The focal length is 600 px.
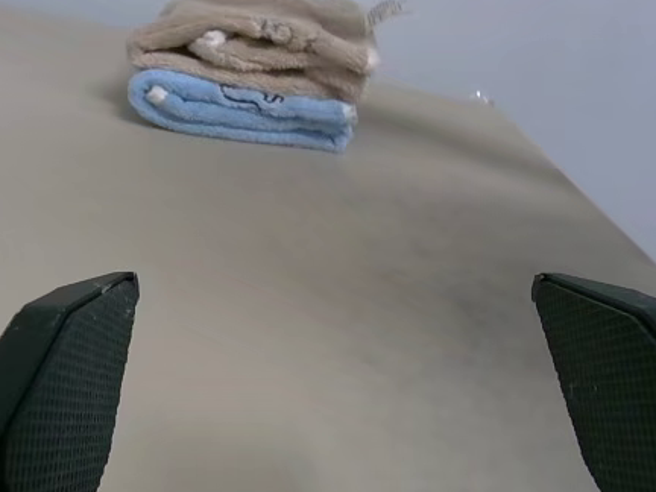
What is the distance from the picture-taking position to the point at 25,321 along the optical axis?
72 mm

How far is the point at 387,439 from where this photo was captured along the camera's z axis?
18.1cm

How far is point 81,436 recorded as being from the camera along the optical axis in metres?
0.074

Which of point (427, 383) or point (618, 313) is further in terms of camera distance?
point (427, 383)

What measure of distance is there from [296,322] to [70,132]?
20.1cm

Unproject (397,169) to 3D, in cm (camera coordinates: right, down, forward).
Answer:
(4.6, -5.1, 40.4)

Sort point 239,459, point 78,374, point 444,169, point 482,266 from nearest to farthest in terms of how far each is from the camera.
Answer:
point 78,374, point 239,459, point 482,266, point 444,169

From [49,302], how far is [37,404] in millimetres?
19

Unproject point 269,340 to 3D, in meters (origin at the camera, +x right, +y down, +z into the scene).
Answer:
(-0.020, 0.033, 0.208)

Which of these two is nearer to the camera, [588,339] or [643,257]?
[588,339]

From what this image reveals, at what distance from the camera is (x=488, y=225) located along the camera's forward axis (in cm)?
35.4

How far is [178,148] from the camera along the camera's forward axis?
354 mm

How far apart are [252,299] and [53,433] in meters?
0.162

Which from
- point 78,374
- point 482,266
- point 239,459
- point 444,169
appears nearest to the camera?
point 78,374

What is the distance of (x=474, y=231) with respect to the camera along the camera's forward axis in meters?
0.343

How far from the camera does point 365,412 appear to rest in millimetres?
189

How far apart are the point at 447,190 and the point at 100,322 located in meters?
0.329

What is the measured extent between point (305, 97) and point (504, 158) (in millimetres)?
181

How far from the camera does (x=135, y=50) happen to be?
0.370 metres

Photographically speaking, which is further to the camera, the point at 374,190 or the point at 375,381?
the point at 374,190

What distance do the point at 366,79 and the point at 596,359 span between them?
0.318 meters

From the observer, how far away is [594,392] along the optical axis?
8.9 centimetres

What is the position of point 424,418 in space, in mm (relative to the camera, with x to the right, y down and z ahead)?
(31, 55, 195)
